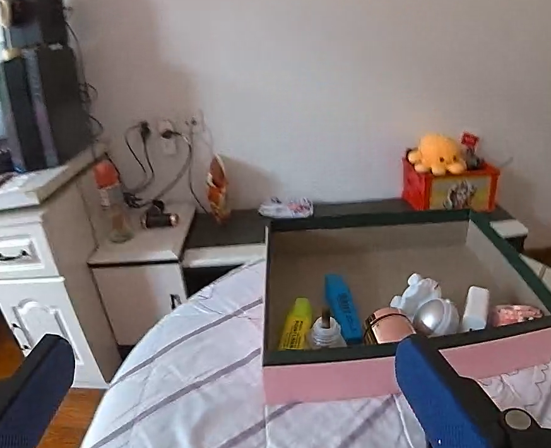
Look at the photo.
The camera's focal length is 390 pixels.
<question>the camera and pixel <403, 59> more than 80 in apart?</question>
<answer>No</answer>
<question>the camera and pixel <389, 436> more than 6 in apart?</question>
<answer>Yes</answer>
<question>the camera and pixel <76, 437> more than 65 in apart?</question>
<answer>No</answer>
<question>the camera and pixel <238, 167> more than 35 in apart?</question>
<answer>Yes</answer>
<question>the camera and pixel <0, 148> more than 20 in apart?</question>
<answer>Yes</answer>
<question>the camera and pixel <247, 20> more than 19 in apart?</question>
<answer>Yes</answer>
